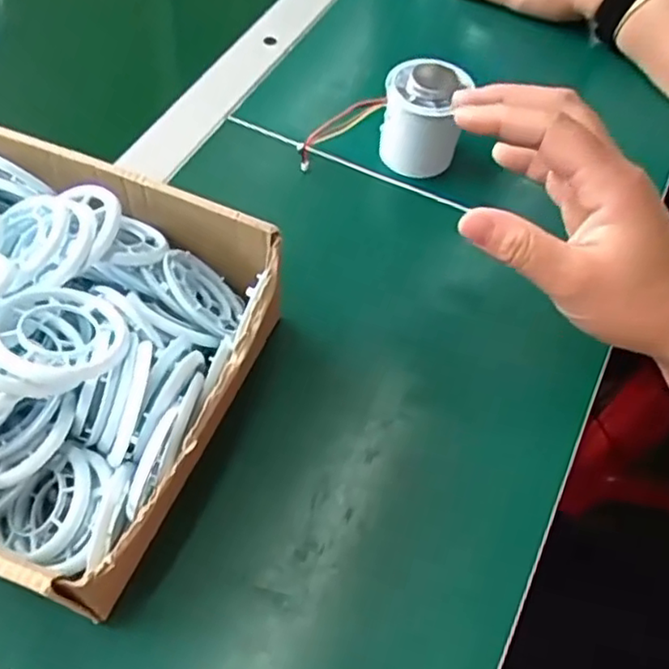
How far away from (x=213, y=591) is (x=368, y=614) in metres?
0.072

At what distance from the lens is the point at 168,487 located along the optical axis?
248 mm

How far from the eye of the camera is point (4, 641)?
0.262 m

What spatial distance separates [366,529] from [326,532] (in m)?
0.020

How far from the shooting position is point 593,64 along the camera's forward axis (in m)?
0.569

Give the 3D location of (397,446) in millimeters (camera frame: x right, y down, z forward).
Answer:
(33, 61, 338)

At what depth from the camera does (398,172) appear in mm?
457

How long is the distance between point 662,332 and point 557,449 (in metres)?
0.077

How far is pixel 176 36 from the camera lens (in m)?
1.092

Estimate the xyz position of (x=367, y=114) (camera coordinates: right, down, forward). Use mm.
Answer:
(20, -142, 441)

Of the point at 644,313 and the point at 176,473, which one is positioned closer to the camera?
the point at 176,473

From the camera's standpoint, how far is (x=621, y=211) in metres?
0.301

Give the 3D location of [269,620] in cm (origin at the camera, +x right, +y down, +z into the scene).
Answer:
(-3.0, 13.1, 28.2)

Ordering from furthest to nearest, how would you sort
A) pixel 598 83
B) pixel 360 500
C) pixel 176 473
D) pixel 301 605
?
pixel 598 83
pixel 360 500
pixel 301 605
pixel 176 473

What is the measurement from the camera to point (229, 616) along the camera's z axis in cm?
28.0

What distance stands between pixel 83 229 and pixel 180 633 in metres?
0.192

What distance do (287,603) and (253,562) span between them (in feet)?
0.081

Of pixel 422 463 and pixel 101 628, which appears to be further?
pixel 422 463

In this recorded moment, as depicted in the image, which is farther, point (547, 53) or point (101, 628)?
point (547, 53)

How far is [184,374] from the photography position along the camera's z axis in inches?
11.07

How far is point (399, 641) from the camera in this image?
282 mm

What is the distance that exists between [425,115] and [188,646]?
0.332 meters

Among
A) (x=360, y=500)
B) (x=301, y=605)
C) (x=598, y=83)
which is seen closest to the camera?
(x=301, y=605)
